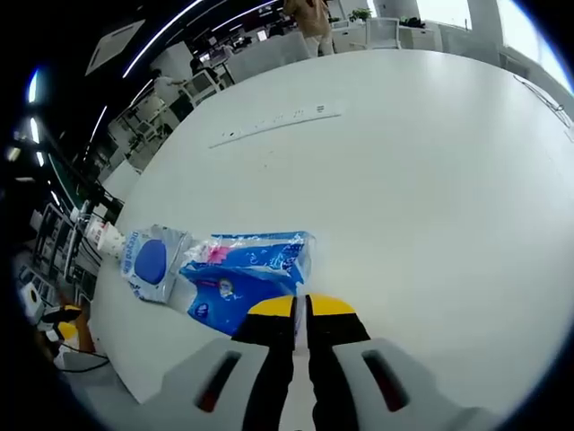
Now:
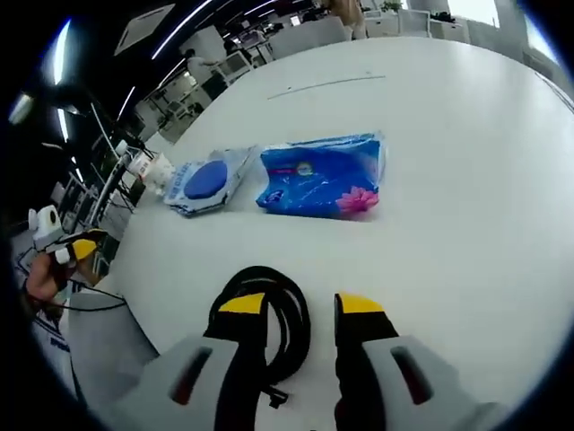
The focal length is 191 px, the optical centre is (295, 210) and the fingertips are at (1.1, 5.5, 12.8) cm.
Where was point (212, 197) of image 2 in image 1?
[156, 286]
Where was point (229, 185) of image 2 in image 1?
[167, 278]
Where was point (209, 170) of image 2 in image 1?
[151, 250]
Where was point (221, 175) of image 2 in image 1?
[161, 261]
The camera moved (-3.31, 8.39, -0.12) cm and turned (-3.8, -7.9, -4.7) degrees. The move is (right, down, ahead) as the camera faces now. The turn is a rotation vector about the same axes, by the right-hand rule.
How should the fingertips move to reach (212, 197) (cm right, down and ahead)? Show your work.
In image 1: (156, 286)
Lens distortion: too large to triangulate
Depth ≈ 25.4 cm
Right of the camera ≈ -12.0 cm
Down from the camera ≈ -2.0 cm
Offset = (right, down, depth) - fingertips = (-12.0, -2.0, 25.4) - (1.1, 5.5, 12.8) = (-13.1, -7.5, 12.6) cm
Would the fingertips close on that exact spot? no
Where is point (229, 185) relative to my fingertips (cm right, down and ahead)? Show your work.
In image 1: (167, 278)
Lens distortion: too large to triangulate
Depth ≈ 25.2 cm
Right of the camera ≈ -9.3 cm
Down from the camera ≈ -3.5 cm
Offset = (right, down, depth) - fingertips = (-9.3, -3.5, 25.2) - (1.1, 5.5, 12.8) = (-10.4, -9.0, 12.4) cm
Would the fingertips close on that exact spot? no
